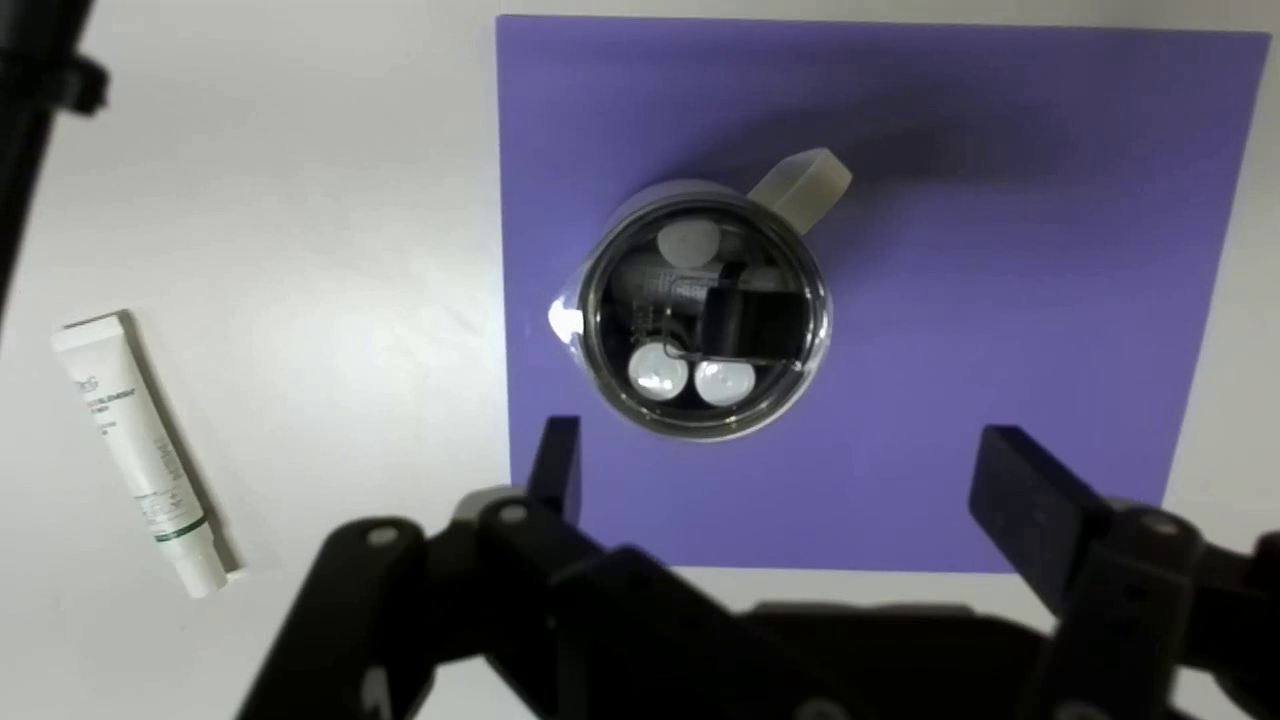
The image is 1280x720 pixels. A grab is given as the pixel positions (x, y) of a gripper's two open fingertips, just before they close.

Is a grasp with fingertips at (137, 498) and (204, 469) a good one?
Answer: Yes

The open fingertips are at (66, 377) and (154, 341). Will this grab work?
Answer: No

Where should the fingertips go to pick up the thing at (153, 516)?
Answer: [[117, 478], [207, 456]]

